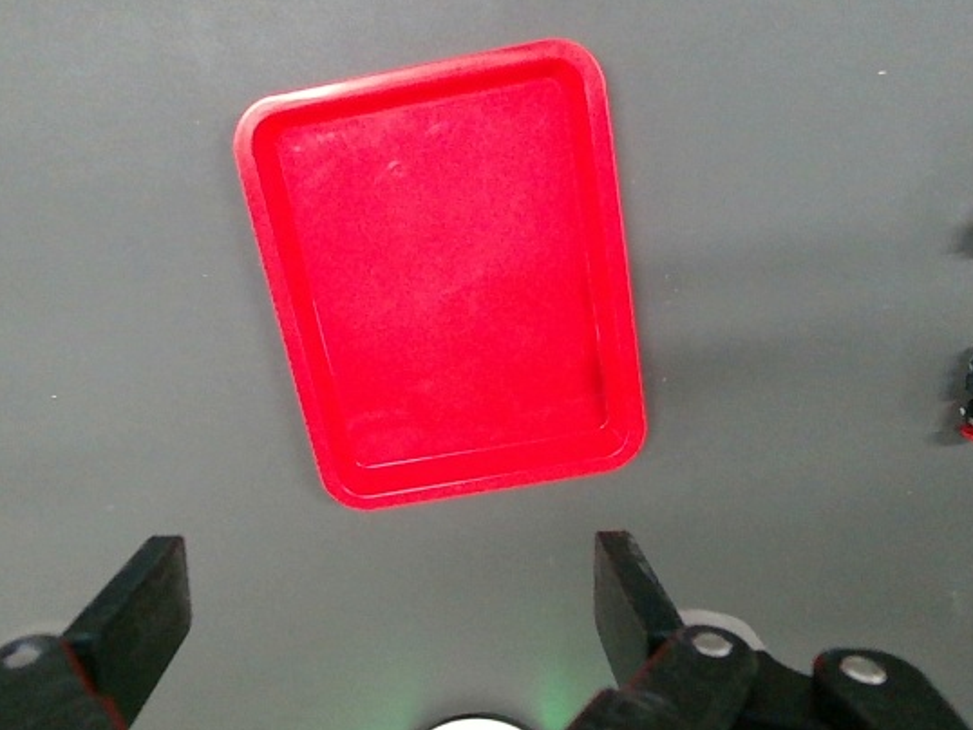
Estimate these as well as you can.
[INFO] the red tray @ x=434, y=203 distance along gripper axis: 0.379 metres
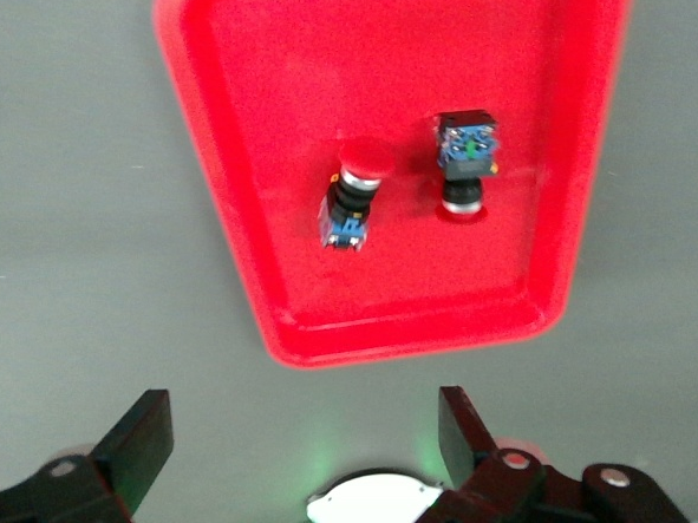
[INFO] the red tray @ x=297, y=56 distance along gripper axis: 0.141 metres
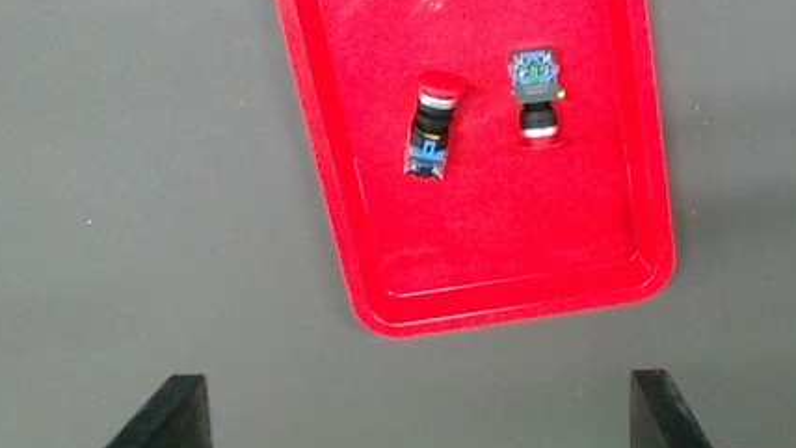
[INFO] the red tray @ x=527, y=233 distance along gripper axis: 0.434 metres
